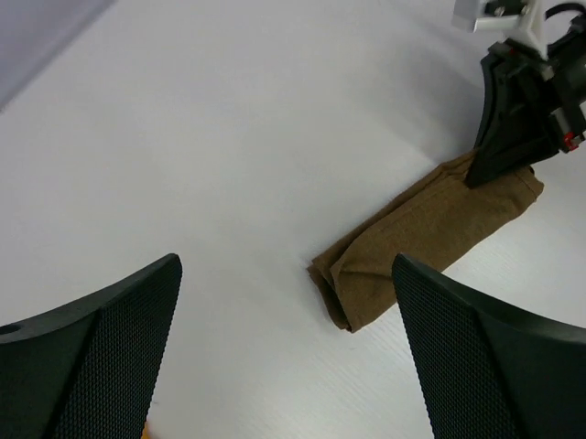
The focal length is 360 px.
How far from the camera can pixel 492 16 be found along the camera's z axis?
265 mm

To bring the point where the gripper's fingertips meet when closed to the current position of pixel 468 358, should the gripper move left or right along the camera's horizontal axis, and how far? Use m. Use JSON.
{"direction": "right", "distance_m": 0.048}

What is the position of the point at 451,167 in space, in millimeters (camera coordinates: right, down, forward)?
(162, -55, 367)

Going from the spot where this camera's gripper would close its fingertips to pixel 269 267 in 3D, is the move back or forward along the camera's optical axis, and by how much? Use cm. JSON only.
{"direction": "forward", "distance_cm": 22.4}

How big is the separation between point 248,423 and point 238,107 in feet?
1.094

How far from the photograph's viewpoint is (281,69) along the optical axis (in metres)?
0.418

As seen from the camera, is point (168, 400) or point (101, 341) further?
point (168, 400)

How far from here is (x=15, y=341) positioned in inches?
2.50

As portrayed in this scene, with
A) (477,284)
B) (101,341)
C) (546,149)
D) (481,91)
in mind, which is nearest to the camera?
(101,341)

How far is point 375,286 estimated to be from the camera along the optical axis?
35.5cm

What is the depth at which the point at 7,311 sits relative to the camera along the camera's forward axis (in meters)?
0.375

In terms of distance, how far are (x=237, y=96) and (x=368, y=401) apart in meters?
0.354

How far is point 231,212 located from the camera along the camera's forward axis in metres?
0.386

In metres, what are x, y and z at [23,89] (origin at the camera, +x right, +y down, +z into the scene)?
(-0.324, -0.159, 0.426)

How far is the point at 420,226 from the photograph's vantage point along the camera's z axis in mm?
367

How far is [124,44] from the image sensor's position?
0.433m

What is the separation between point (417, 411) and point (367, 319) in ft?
0.322

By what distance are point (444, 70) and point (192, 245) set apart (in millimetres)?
344

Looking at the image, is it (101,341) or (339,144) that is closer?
(101,341)

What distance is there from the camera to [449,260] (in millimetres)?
362

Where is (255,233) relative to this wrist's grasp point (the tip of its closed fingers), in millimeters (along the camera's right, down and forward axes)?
(-38, -5, 231)

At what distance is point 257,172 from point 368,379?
24.0 centimetres

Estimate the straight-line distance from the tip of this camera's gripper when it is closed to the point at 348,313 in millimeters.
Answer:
214

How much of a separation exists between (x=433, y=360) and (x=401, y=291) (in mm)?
39

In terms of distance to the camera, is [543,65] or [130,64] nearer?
[543,65]

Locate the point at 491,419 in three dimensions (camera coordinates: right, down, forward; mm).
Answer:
(45, 45, 81)

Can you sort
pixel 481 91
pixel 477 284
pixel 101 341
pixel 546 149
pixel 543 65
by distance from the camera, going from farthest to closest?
pixel 481 91 > pixel 477 284 > pixel 546 149 > pixel 543 65 > pixel 101 341
